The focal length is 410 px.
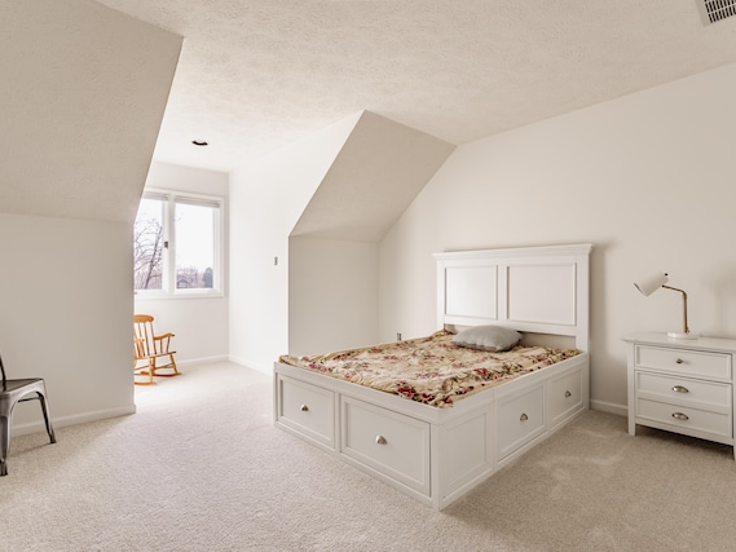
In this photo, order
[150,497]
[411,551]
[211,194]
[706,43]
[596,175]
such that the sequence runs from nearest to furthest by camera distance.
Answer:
[411,551]
[150,497]
[706,43]
[596,175]
[211,194]

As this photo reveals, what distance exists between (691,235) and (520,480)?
7.14ft

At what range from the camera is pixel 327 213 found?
431cm

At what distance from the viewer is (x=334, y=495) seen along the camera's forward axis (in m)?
2.08

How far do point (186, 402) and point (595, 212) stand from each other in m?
3.87

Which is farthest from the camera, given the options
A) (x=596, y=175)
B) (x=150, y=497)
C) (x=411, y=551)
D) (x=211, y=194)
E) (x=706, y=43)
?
(x=211, y=194)

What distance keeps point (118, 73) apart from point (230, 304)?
11.0 feet

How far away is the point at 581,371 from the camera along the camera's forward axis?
333cm

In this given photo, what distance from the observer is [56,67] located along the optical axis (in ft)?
7.20

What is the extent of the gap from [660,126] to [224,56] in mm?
3148

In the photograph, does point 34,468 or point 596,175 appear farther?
point 596,175

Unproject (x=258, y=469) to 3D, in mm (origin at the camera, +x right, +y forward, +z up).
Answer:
(-638, 2347, -1121)

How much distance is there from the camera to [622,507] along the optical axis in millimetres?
1996

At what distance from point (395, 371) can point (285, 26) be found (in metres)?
2.17

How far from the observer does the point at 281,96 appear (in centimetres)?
316

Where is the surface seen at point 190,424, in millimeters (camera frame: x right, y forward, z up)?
(-1346, 3061, -1127)

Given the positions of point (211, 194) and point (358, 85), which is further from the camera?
point (211, 194)

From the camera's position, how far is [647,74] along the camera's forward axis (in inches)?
116

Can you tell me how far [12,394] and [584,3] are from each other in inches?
152

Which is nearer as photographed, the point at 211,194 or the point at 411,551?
the point at 411,551

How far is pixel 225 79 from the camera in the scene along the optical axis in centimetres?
287

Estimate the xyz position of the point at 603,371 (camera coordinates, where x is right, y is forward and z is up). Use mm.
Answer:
(1927, 3432, -785)

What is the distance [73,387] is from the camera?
307 centimetres
